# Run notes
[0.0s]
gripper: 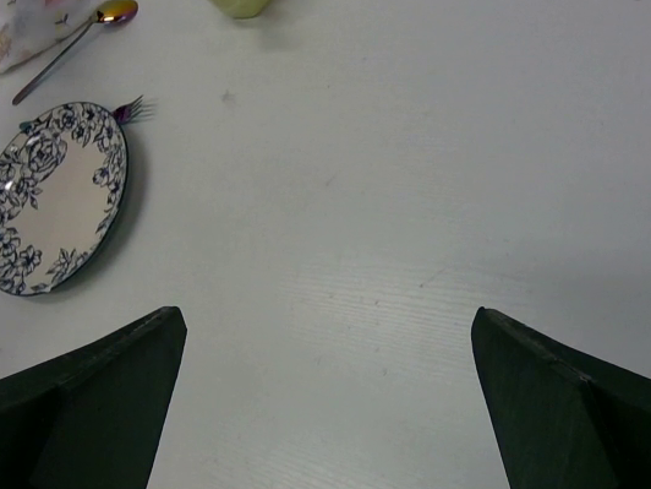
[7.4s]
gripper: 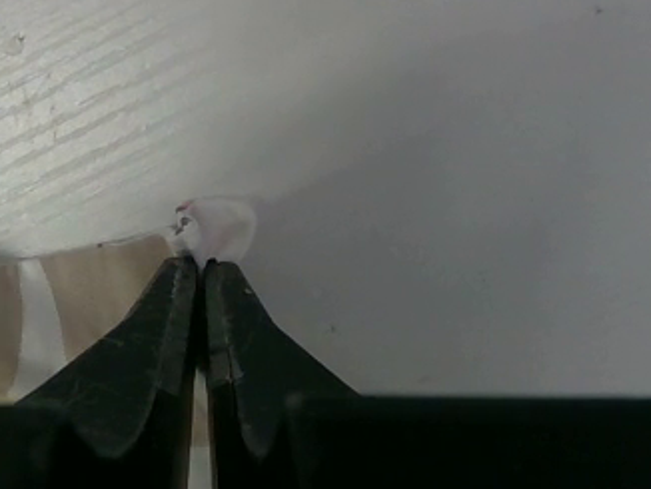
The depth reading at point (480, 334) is 6.2 inches.
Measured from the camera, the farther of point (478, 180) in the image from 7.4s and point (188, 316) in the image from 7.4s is point (478, 180) in the image from 7.4s.
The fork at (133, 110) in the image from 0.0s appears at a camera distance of 20.6 inches.
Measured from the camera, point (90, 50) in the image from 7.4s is 5.4 inches away.
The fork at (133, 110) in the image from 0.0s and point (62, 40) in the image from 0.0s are 7.6 inches apart.
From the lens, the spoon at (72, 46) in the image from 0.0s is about 23.4 inches away.
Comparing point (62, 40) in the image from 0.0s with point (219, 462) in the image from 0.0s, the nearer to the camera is point (219, 462) in the image from 0.0s.
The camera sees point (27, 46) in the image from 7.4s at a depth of 5.4 inches.
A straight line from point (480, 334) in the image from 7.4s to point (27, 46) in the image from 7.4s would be 4.0 inches long.
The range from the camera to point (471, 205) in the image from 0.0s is 13.9 inches.
